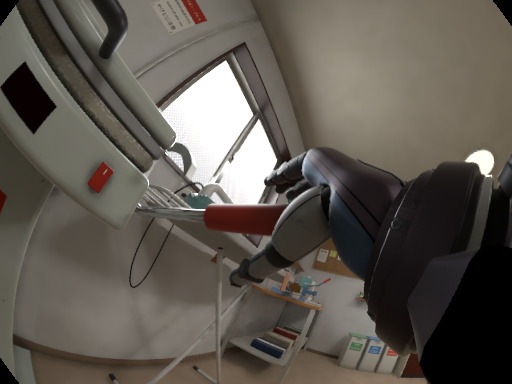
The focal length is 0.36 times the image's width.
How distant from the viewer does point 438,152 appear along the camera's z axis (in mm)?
1237

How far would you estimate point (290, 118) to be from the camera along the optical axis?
1.738m

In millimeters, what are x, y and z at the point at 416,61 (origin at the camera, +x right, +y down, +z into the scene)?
(1245, -1012, 763)

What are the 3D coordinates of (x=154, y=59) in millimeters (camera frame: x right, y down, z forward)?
(-416, -543, 533)

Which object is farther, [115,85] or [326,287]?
[326,287]

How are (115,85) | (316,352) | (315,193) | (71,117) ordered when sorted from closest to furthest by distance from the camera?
(315,193), (71,117), (115,85), (316,352)

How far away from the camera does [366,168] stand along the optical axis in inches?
2.64

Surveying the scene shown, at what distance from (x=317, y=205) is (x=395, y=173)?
2.436 metres

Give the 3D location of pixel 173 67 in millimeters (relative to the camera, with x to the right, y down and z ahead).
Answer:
(-362, -547, 620)

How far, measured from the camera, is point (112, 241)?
0.517m

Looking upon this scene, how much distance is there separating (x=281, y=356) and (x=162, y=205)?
60.17 inches

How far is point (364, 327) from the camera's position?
181.8cm

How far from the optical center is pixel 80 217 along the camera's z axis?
1.337ft

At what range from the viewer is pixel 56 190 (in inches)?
12.84

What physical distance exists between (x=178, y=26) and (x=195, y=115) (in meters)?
0.528

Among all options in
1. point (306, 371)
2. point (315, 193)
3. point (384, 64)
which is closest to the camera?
point (315, 193)

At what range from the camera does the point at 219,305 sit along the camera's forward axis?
61.3 cm

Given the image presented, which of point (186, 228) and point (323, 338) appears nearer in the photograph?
point (186, 228)

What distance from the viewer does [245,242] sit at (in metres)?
0.440

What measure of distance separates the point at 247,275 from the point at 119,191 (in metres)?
0.158

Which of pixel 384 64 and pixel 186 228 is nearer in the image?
pixel 186 228

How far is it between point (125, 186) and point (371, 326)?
3120 mm

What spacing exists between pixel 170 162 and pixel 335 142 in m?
1.793
